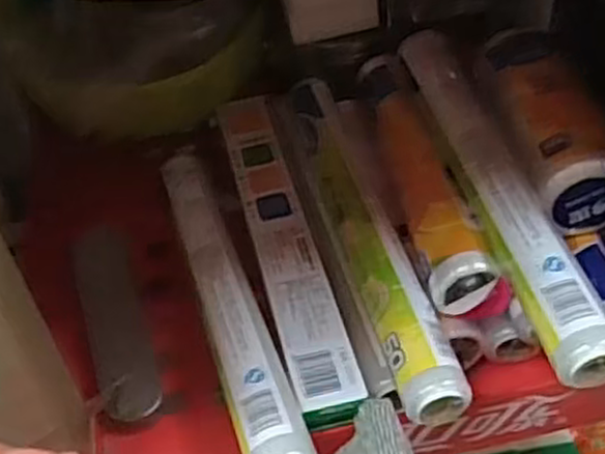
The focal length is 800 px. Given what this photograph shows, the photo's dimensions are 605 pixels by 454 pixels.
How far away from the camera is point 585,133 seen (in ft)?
1.737

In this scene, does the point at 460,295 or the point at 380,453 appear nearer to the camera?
the point at 380,453

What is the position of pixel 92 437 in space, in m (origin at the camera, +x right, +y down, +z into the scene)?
(-0.125, 0.126, 0.473)

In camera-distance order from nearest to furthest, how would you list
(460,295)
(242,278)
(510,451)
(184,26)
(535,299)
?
(535,299)
(460,295)
(242,278)
(184,26)
(510,451)

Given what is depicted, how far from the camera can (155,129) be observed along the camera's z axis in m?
0.609

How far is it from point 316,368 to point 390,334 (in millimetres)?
51

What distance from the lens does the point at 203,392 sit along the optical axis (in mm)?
517

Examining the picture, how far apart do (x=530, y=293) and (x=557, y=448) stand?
388mm

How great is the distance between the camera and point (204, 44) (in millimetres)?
598

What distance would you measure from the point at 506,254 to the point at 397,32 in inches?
9.54

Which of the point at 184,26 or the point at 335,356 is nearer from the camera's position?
the point at 335,356

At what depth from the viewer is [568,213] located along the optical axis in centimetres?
50.5

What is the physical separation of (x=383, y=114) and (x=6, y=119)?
35.2 centimetres

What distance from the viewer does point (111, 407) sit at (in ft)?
1.619

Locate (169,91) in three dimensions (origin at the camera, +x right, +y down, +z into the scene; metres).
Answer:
(-0.099, -0.100, 0.589)

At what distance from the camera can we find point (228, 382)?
0.457 meters

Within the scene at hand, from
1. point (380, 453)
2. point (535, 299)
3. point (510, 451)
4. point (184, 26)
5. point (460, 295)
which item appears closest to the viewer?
point (380, 453)

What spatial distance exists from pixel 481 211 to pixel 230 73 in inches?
10.20

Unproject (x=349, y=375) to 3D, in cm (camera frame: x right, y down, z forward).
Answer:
(2.8, 8.8, 47.1)

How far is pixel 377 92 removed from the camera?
62.8 cm

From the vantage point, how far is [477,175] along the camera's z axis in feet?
1.597

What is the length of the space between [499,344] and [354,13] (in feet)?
0.890

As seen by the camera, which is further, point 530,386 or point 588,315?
point 530,386
